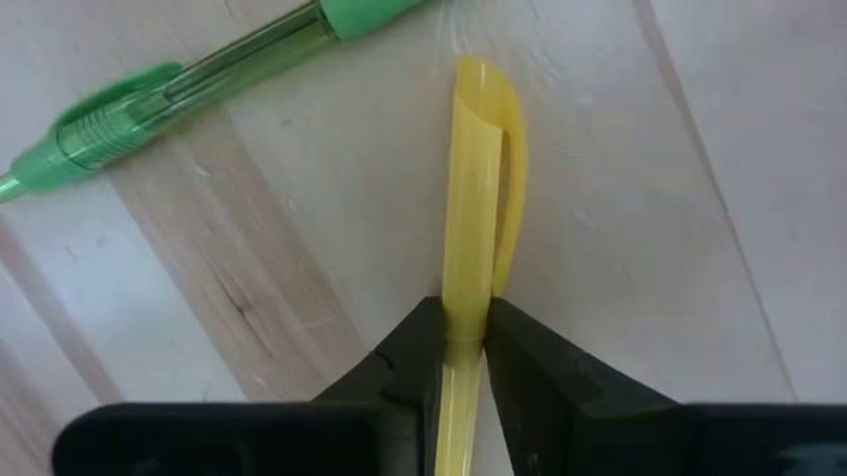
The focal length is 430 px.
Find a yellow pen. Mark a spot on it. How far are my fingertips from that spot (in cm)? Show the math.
Where the fingertips would meet: pixel (465, 315), depth: about 10.9 cm
Yellow pen: pixel (477, 185), depth: about 9.2 cm
Ahead = object depth - fingertip depth = 9.2 - 10.9 = -1.7 cm
Right of the fingertips: about 0.1 cm
Down from the fingertips: about -3.1 cm
Straight-line distance = sqrt(ahead^2 + right^2 + down^2) = sqrt((-1.7)^2 + 0.1^2 + (-3.1)^2) = 3.5 cm
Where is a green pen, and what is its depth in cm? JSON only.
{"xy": [185, 82], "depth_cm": 8.9}
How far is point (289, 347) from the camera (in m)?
0.11
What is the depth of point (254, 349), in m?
0.11
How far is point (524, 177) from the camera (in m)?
0.09
